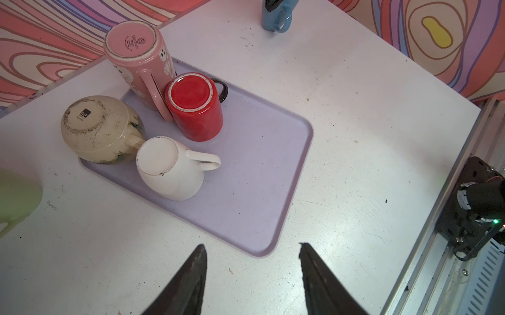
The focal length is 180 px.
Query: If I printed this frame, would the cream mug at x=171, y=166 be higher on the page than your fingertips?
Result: yes
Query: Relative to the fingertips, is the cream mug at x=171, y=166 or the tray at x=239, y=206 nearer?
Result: the cream mug
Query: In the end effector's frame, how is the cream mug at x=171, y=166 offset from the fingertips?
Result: 10.3 centimeters left, 2.5 centimeters down, 13.4 centimeters forward
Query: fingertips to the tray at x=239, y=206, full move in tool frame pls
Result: 2.3 centimeters left, 13.0 centimeters down, 18.2 centimeters forward
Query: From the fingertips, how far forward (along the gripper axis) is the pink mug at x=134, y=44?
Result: approximately 25.3 centimeters
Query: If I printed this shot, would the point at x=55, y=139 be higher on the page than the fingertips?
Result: yes
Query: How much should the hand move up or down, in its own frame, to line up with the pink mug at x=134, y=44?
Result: 10.8 centimeters up
